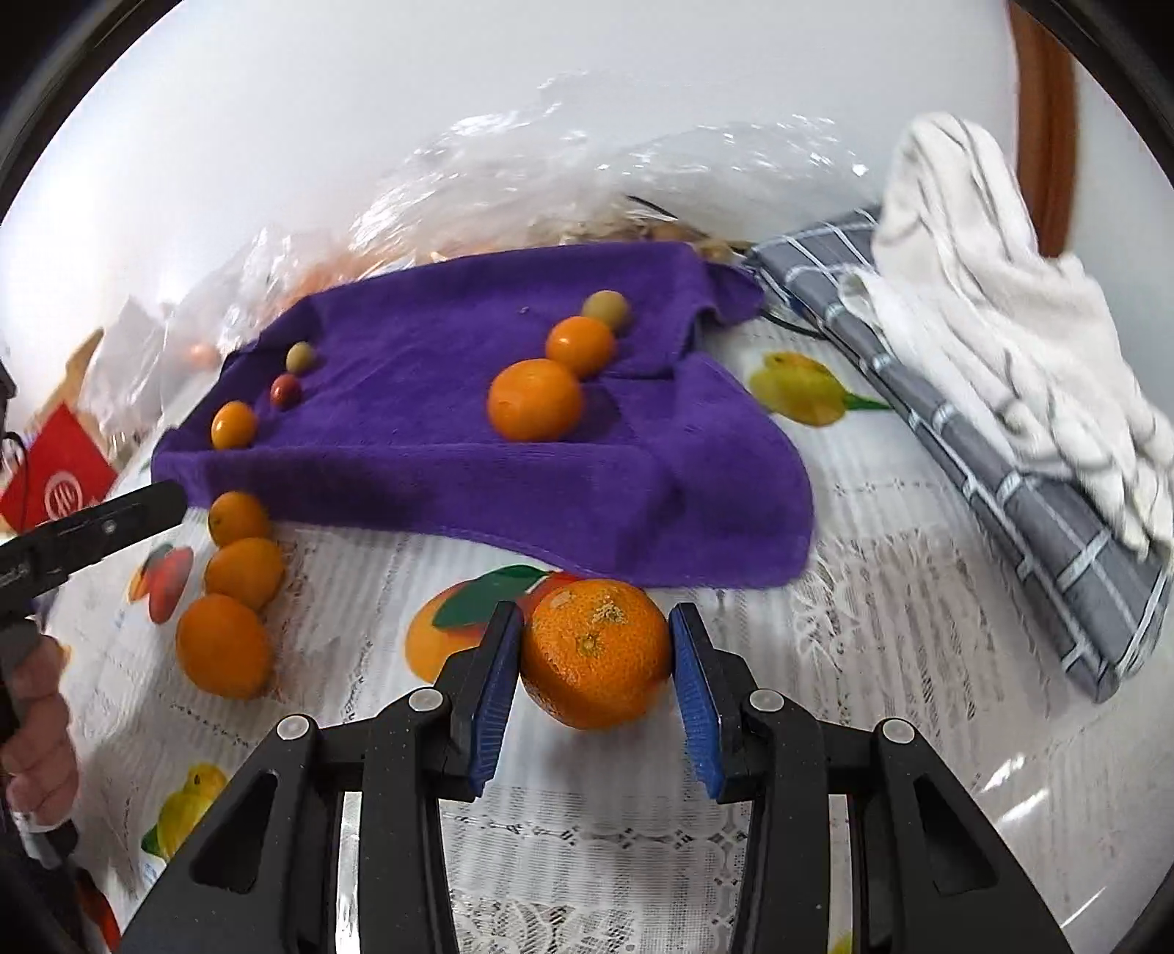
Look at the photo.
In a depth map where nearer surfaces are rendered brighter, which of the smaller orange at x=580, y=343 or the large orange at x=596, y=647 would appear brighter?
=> The large orange
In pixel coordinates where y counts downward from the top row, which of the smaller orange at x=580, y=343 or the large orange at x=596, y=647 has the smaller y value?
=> The smaller orange
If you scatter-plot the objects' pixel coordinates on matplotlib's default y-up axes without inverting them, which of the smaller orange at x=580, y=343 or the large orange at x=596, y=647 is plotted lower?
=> The smaller orange
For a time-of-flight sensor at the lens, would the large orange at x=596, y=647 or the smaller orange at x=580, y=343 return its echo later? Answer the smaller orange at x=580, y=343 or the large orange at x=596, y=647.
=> The smaller orange
